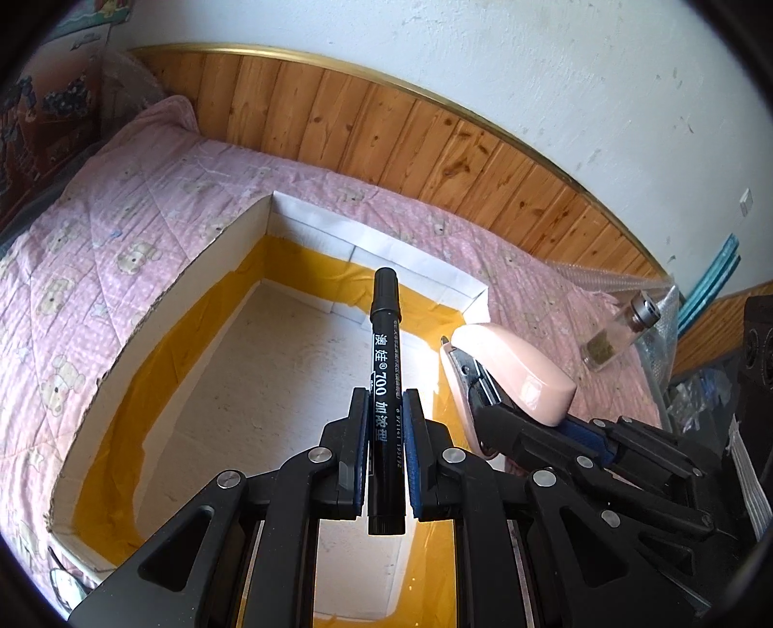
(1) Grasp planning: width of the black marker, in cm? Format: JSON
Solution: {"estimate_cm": 1.3}
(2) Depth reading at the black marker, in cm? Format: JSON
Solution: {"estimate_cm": 12.7}
